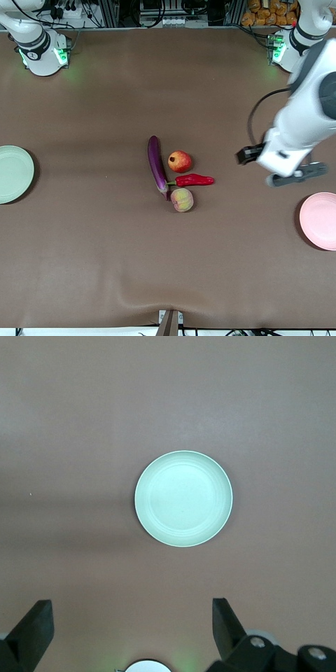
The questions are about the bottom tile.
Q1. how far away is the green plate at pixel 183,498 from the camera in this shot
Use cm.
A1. Somewhere near 63.8 cm.

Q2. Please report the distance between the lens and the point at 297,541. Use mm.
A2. I'd estimate 667 mm.

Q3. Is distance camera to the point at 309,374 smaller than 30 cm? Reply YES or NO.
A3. NO

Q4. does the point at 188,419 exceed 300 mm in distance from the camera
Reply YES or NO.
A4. YES

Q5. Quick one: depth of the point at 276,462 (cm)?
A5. It's roughly 63.5 cm from the lens.

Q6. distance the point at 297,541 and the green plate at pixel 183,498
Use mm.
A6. Roughly 294 mm in a straight line.

